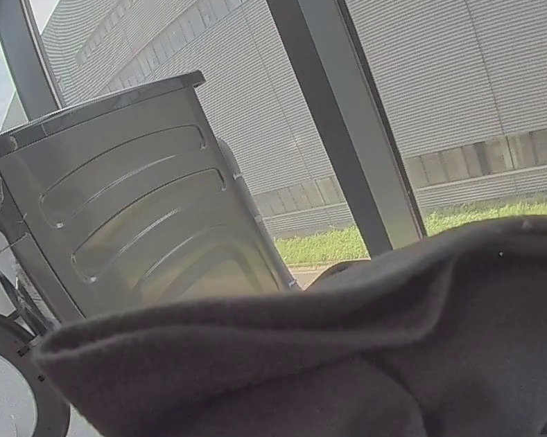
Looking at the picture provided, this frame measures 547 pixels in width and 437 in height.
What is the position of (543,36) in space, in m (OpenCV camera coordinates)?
(0.413, -0.300, 0.424)

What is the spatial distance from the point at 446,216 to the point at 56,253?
70.9cm

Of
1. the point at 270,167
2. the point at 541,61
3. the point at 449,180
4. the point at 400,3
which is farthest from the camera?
the point at 270,167

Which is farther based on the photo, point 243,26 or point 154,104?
point 243,26

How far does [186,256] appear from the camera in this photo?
0.58 meters

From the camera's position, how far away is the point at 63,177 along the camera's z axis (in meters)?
0.46

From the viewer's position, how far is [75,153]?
18.49 inches

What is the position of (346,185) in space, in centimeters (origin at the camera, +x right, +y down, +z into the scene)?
(14.0, -6.4, 68.8)

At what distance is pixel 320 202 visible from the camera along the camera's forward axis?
0.87 meters

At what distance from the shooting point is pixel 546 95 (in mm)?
469

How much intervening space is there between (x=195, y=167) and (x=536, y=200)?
0.64m

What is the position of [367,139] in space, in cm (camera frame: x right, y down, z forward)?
(17.3, -15.0, 65.5)

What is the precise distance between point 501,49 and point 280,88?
475 millimetres

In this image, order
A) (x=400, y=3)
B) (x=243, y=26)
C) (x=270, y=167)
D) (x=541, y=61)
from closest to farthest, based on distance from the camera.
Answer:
(x=541, y=61), (x=400, y=3), (x=243, y=26), (x=270, y=167)

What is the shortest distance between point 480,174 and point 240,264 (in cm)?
48.8

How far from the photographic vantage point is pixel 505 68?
49.2cm

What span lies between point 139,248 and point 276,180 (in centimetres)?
47.4

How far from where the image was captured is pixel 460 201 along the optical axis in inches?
26.71

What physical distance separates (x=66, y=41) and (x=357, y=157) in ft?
4.81

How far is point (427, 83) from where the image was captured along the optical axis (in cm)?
59.5

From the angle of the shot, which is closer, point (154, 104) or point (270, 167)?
point (154, 104)

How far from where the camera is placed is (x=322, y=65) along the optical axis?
1.939ft

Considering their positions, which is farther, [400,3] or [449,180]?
[449,180]
